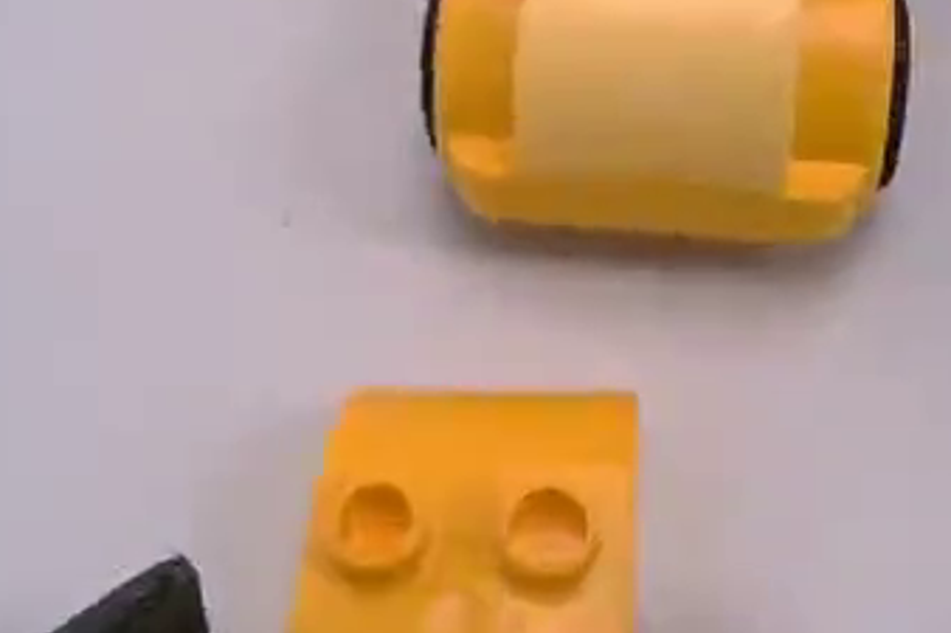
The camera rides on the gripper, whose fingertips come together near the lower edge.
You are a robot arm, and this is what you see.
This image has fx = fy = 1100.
Prompt: Align with the block: left or right? Reply in plain English.
Response: In the photo, the block is found to the left of the gripper.

Prompt: I want to know how far the block is from the camera. A rough figure will do. Reply in plain English.
Response: The distance between the lens and the block is 0.10 m.

